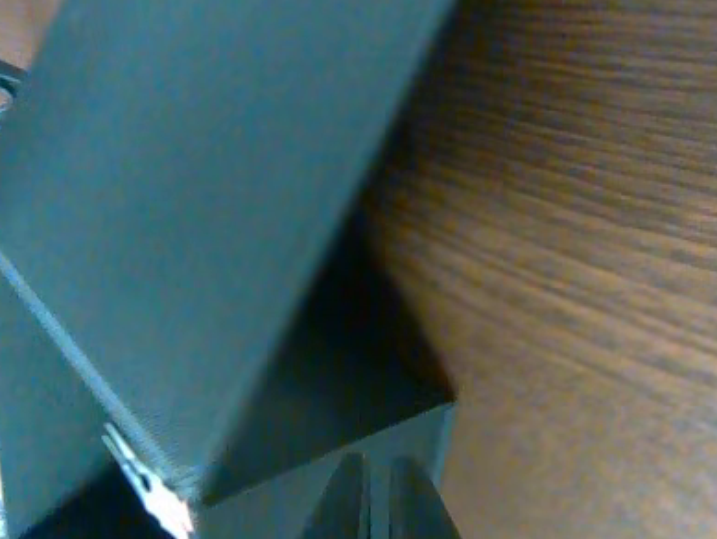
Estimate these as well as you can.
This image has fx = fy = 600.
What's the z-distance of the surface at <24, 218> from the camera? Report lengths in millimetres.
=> 196
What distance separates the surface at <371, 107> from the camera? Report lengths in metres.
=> 0.11
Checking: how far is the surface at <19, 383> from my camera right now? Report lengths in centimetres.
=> 28
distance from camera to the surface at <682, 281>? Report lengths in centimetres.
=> 12
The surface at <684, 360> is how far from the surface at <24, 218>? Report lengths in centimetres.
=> 19
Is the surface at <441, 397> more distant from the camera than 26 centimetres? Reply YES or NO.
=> NO
